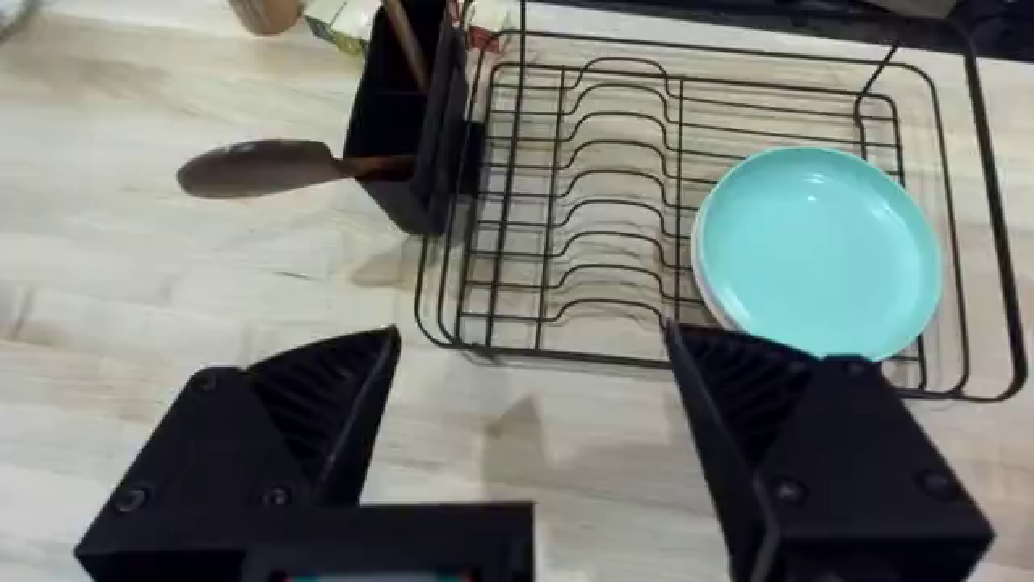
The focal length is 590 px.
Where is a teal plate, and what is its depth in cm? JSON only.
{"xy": [816, 261], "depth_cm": 45.6}
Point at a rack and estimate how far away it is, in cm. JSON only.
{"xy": [616, 122], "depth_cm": 54.8}
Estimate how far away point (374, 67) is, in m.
0.42
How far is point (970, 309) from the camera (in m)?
0.49
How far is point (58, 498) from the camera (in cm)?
44.7
